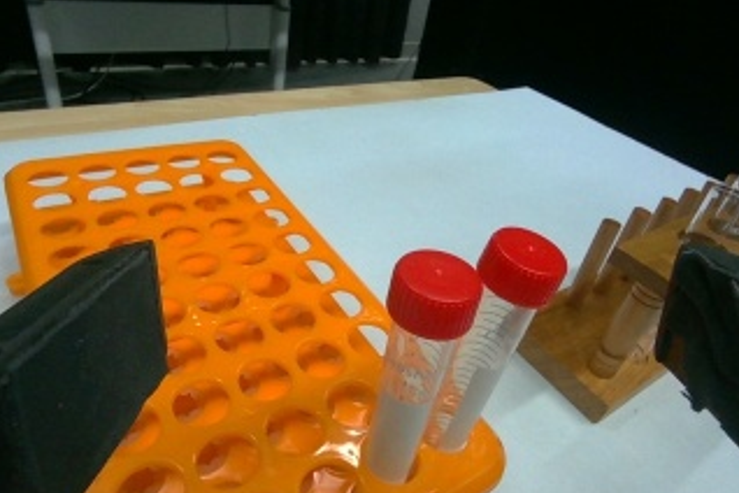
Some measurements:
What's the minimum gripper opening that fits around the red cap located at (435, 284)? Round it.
Approximately 2 cm

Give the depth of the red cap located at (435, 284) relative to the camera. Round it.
Approximately 11 cm

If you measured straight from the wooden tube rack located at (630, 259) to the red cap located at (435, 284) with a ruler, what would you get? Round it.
Approximately 14 cm

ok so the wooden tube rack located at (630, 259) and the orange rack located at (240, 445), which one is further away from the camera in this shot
The wooden tube rack

